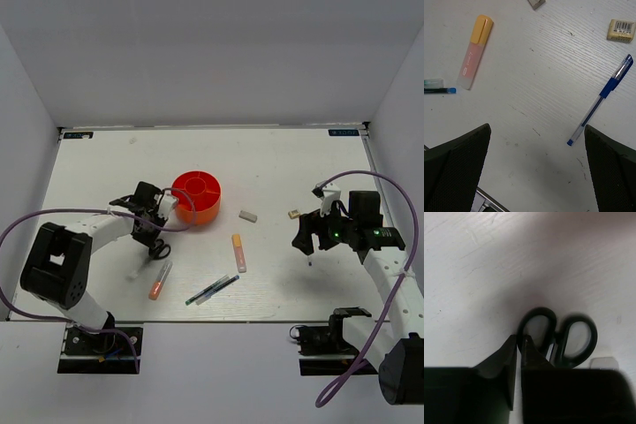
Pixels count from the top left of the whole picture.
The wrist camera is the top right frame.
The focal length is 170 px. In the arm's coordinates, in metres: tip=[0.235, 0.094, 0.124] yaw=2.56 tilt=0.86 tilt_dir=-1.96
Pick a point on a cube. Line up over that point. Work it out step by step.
Cube: pixel (621, 30)
Going straight down, the gripper lands at: (556, 116)
Gap right in the picture ≈ 0.086 m
Gap up in the picture ≈ 0.114 m
Picture right, in the arm's axes = (cos(yaw), sin(yaw)) = (cos(2.56), sin(2.56)) = (-0.836, 0.549)
Picture up, in the arm's axes = (-sin(yaw), cos(yaw)) = (-0.549, -0.836)
Move = gap right × picture right + gap up × picture up = 0.086 × (-0.836, 0.549) + 0.114 × (-0.549, -0.836) = (-0.134, -0.048) m
Target = tip + move = (0.235, 0.094) + (-0.134, -0.048) = (0.101, 0.046) m
Distance to move = √((-0.134)² + (-0.048)²) = 0.142 m
Lined up already (within 0.02 m)? 0.142 ≥ 0.02, so no
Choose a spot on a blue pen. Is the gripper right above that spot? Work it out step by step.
Blue pen: pixel (601, 99)
Going straight down, the gripper lands at: (556, 116)
Gap right in the picture ≈ 0.064 m
Gap up in the picture ≈ 0.024 m
Picture right, in the arm's axes = (cos(yaw), sin(yaw)) = (cos(2.56), sin(2.56)) = (-0.836, 0.549)
Picture up, in the arm's axes = (-sin(yaw), cos(yaw)) = (-0.549, -0.836)
Move = gap right × picture right + gap up × picture up = 0.064 × (-0.836, 0.549) + 0.024 × (-0.549, -0.836) = (-0.067, 0.015) m
Target = tip + move = (0.235, 0.094) + (-0.067, 0.015) = (0.168, 0.109) m
Distance to move = √((-0.067)² + 0.015²) = 0.069 m
Lined up (within 0.02 m)? 0.069 ≥ 0.02, so no
